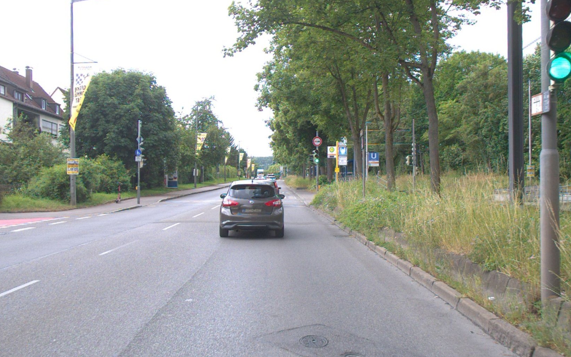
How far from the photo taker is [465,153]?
60005 millimetres

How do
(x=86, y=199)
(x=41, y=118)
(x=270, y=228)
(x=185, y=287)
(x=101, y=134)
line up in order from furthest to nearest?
(x=41, y=118) > (x=101, y=134) > (x=86, y=199) > (x=270, y=228) > (x=185, y=287)

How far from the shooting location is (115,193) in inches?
1671

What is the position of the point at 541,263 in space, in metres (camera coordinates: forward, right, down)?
(6.07, 2.75, 0.86)

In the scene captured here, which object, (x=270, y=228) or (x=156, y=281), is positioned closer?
(x=156, y=281)

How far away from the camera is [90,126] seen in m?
45.4

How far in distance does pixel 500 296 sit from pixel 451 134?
59876 mm

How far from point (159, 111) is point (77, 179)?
16.7 meters

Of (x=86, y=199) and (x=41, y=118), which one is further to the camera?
(x=41, y=118)

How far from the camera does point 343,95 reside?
30.2 meters

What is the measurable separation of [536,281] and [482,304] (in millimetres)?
694

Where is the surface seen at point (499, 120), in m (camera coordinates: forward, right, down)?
(48.64, 18.44, -4.75)

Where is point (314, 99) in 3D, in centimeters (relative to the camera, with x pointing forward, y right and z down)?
(3041, 156, -404)

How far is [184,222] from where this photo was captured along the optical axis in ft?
67.9

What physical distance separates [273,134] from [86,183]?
37.5 meters

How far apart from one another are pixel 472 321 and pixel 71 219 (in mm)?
21208

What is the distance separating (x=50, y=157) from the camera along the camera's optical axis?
124 feet

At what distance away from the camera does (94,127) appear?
45771mm

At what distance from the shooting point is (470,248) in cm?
842

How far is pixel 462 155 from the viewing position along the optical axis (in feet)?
198

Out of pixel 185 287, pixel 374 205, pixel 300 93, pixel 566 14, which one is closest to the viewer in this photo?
pixel 566 14

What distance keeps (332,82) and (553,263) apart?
2565 cm
